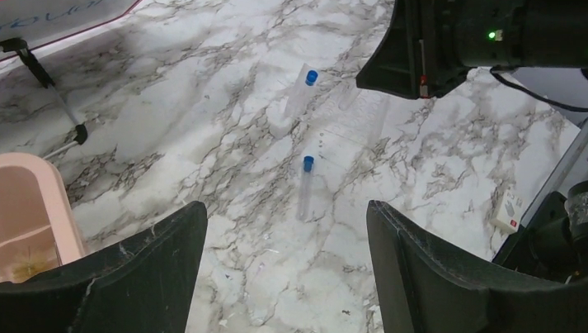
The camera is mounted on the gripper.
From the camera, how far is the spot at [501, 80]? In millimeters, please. 582 mm.
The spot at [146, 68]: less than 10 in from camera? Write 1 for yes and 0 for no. 0
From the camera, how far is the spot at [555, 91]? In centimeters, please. 60.8 cm.
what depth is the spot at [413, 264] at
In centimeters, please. 8.9 cm.
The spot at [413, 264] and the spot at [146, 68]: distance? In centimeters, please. 50.1 cm.
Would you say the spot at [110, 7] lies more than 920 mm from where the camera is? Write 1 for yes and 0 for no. 0
